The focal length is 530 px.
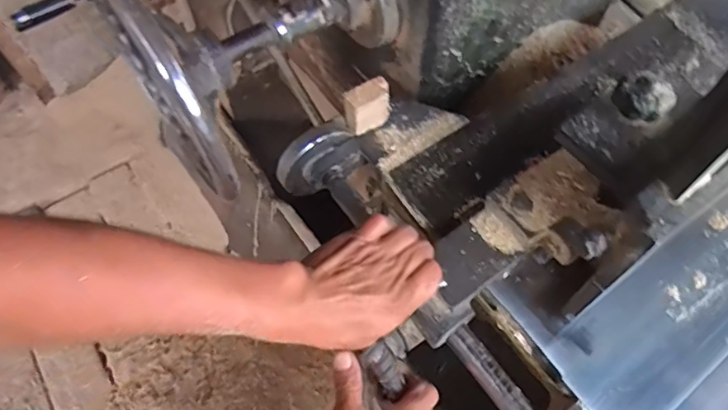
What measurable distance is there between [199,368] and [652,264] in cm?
94.3

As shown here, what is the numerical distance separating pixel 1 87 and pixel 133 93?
0.445m

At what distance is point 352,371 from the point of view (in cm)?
48.2

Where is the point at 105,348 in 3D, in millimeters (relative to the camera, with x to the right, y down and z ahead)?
(-600, 333, 1263)

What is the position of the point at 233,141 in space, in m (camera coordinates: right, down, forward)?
(-0.293, -0.143, 1.193)

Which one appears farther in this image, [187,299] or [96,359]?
[96,359]

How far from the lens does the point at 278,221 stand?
46.11 inches

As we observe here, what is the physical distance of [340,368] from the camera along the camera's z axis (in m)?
0.483

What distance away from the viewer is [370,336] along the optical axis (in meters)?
0.444

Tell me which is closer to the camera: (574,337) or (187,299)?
(187,299)

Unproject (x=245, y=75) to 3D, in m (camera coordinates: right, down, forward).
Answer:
(-0.258, -0.283, 1.153)

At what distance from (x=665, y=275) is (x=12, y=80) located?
1.820 m

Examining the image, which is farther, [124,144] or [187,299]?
[124,144]

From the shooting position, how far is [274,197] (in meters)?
1.175

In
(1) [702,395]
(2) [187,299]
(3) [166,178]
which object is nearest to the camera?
(2) [187,299]

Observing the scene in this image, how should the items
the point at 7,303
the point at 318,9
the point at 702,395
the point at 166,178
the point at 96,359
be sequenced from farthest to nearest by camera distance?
the point at 166,178 → the point at 96,359 → the point at 318,9 → the point at 702,395 → the point at 7,303

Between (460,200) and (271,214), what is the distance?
26.33 inches

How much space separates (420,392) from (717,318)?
290mm

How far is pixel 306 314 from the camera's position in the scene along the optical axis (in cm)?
40.7

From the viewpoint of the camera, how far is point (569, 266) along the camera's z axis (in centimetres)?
51.5

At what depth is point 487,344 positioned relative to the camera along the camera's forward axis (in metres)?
0.944

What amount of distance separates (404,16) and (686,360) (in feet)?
1.482

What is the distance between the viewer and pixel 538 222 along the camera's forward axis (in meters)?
0.496
